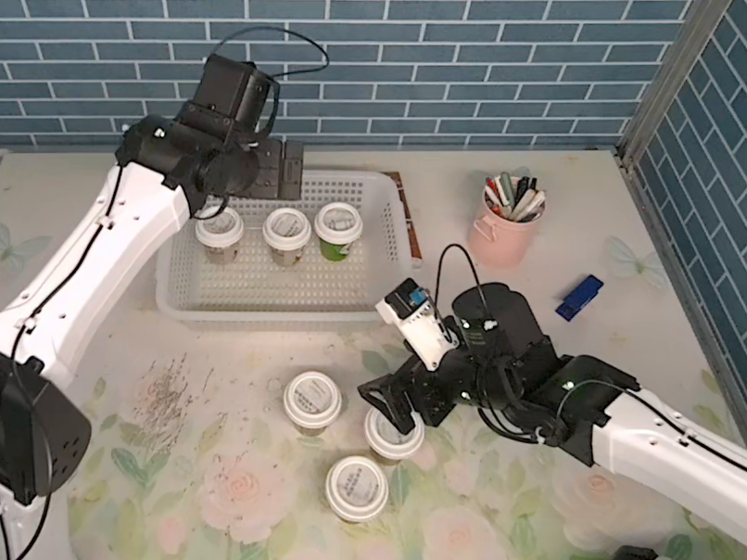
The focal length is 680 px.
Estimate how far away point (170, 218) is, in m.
0.554
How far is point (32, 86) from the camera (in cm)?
116.3
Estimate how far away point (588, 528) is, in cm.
83.3
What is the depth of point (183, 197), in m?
0.559
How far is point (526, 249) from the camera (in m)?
1.076
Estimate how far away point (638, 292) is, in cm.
105.1
